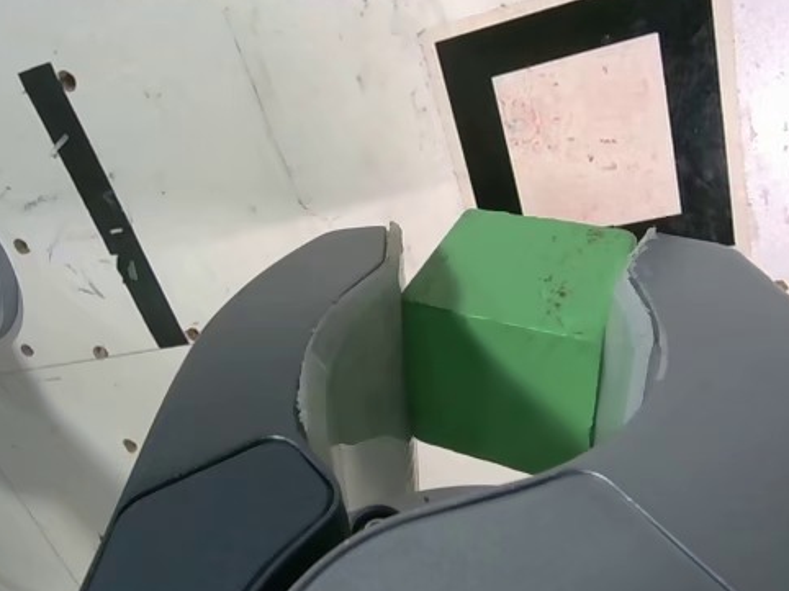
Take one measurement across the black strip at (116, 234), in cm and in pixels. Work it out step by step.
True size ≈ 15.0 cm
Edges: (33, 67), (173, 346)
Apparent size = √((173 − 33)² + (346 − 67)²) = 312 px
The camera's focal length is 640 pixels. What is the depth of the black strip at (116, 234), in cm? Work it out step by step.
Distance = focal length × true size ÷ apparent size = 640 × 15.0 ÷ 312 = 30.8 cm
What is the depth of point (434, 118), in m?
0.26
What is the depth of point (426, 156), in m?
0.27
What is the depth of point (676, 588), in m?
0.05
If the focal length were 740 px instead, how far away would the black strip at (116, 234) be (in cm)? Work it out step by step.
Distance = focal length × true size ÷ apparent size = 740 × 15.0 ÷ 312 = 35.6 cm
